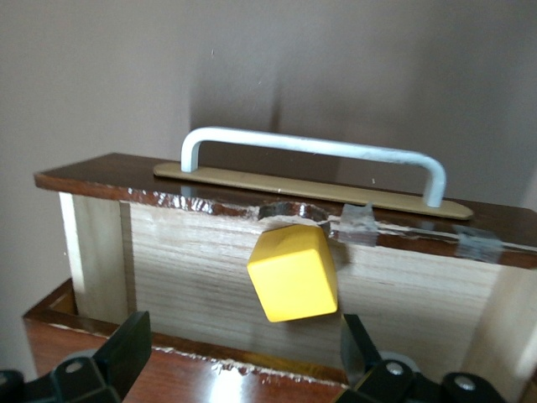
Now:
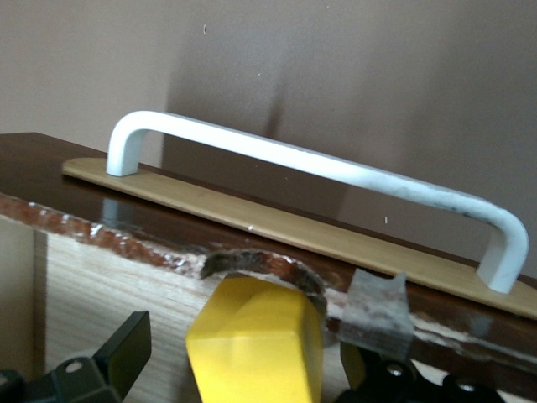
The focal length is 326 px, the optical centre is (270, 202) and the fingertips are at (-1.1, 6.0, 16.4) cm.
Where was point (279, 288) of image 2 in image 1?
[301, 228]
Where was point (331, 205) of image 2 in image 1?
[328, 174]
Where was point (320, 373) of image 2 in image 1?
[335, 281]
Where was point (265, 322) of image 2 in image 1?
[296, 248]
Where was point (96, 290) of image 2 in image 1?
[170, 257]
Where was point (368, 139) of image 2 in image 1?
[344, 125]
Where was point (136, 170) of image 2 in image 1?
[197, 167]
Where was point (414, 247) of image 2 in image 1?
[382, 190]
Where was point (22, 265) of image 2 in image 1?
[117, 246]
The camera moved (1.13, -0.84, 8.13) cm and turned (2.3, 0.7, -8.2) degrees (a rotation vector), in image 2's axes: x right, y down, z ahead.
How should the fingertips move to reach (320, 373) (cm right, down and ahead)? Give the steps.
Match in image 1: (335, 281)
Lens distortion: small
Without the rotation = (335, 281) rotated by (-2.3, -0.7, 8.2) degrees = (319, 303)
Shift in y = 303 - 373 = -70 px
Pixels from centre = 303 - 202 = 101 px
Depth = (focal length * move down - pixels from centre * move ahead) / shift = (326 * (-0.84) - 101 * 8.13) / (-70) = (-273.84 - 821.13) / (-70) = -1094.97 / (-70) = 15.6 cm
Right of the camera = (x - centre x) * depth / focal length = (320 - 270) * 15.6 / 326 = 2.4 cm
Down from the camera = (y - centre y) * depth / focal length = (373 - 202) * 15.6 / 326 = 8.2 cm
Offset = (right, down, depth) - fingertips = (2.4, 8.2, 15.6) - (-1.1, 6.0, 16.4) = (3.5, 2.2, -0.8) cm
Between the fingers? no
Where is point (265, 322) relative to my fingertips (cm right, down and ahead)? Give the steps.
Match in image 1: (296, 248)
Lens distortion: small
Without the rotation = (296, 248) rotated by (-2.3, -0.7, 8.2) degrees = (284, 264)
Shift in y = 264 - 322 = -58 px
Pixels from centre = 264 - 202 = 62 px
Depth = (focal length * move down - pixels from centre * move ahead) / shift = (326 * (-0.84) - 62 * 8.13) / (-58) = (-273.84 - 504.06) / (-58) = -777.9 / (-58) = 13.4 cm
Right of the camera = (x - centre x) * depth / focal length = (265 - 270) * 13.4 / 326 = -0.2 cm
Down from the camera = (y - centre y) * depth / focal length = (322 - 202) * 13.4 / 326 = 4.9 cm
Offset = (right, down, depth) - fingertips = (-0.2, 4.9, 13.4) - (-1.1, 6.0, 16.4) = (0.9, -1.1, -3.0) cm
Between the fingers? maybe
